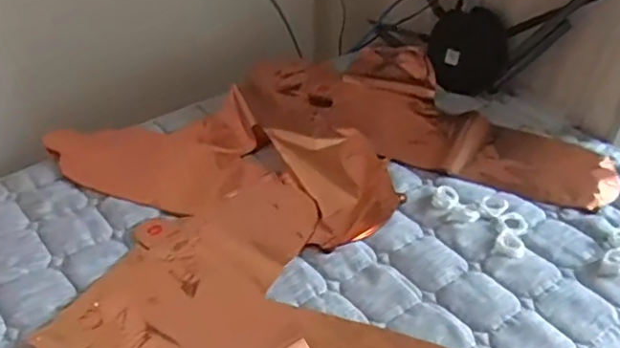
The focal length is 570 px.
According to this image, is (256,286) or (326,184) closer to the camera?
(256,286)

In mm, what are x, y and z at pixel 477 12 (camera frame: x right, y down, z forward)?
(217, -204, 752)

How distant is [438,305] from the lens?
0.524 m

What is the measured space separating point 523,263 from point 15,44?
78.5cm

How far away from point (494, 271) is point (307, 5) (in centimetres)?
69.4

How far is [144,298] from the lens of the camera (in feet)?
1.745

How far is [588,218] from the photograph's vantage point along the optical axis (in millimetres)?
609

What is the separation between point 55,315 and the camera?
52.2 centimetres

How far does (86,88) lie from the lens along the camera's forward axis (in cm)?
93.9

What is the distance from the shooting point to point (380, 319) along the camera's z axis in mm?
516

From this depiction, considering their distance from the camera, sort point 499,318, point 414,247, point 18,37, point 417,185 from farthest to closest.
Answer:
1. point 18,37
2. point 417,185
3. point 414,247
4. point 499,318

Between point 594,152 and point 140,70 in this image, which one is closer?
point 594,152

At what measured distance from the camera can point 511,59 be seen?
78.1cm

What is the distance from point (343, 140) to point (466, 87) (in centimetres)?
22.5

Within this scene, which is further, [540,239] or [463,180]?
[463,180]

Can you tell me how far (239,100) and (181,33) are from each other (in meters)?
0.231

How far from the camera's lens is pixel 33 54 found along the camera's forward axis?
90.2 cm

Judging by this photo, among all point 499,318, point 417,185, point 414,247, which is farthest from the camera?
point 417,185

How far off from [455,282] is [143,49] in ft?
2.036

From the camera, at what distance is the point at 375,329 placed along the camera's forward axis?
506 mm

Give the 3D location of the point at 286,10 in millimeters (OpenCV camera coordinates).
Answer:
(-42, -302, 1114)

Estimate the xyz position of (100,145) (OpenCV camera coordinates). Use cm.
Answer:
(-25.7, -3.2, 72.3)

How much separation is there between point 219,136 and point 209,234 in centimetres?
16.6
